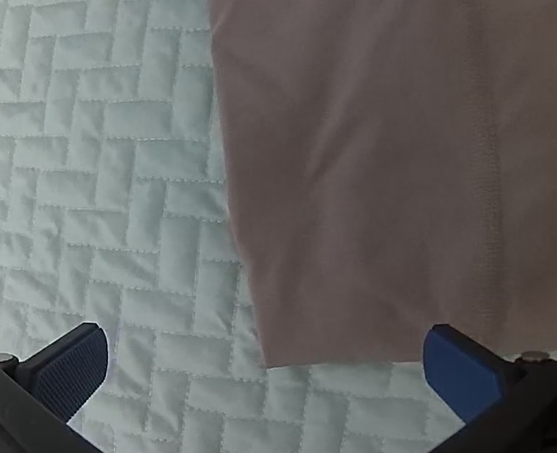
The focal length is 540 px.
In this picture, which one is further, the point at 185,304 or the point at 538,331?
the point at 185,304

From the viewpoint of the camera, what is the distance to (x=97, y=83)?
208 mm

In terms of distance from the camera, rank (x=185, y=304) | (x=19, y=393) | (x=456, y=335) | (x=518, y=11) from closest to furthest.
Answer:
(x=19, y=393) < (x=456, y=335) < (x=518, y=11) < (x=185, y=304)

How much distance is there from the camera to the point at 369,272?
0.175m

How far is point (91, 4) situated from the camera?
0.683ft

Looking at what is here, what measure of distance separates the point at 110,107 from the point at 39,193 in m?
0.049

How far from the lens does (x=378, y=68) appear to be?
16.8 centimetres

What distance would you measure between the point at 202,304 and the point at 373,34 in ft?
0.382

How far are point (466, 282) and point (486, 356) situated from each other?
0.057 meters

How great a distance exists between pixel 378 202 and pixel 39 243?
0.142 metres

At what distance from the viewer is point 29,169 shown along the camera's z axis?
0.214m

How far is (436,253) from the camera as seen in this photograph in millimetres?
169

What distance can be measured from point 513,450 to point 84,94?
0.202 metres

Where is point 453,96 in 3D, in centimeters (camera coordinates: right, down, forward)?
(5.7, -4.1, 16.2)

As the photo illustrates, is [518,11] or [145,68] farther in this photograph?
[145,68]

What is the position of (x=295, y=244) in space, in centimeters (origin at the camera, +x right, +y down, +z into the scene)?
(0.6, 0.6, 18.0)

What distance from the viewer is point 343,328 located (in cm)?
18.0

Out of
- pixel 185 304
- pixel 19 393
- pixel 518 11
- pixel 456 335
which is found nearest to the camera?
pixel 19 393

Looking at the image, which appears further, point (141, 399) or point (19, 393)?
point (141, 399)

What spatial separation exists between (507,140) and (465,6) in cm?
4.7

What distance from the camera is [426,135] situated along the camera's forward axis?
16.5cm

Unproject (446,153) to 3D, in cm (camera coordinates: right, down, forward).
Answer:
(5.4, -2.3, 16.4)

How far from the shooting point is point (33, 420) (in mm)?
75
